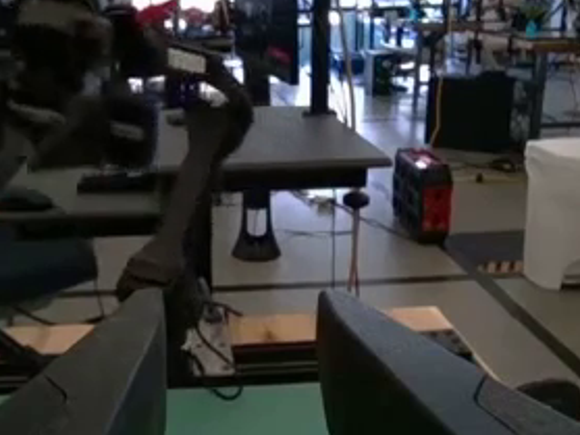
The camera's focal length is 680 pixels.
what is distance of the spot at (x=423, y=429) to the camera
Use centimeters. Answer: 7.3
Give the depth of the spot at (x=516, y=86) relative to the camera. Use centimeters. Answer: 491.2
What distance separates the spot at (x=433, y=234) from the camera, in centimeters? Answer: 345.6
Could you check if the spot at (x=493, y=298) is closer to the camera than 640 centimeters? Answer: Yes
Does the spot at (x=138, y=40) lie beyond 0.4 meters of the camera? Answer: Yes
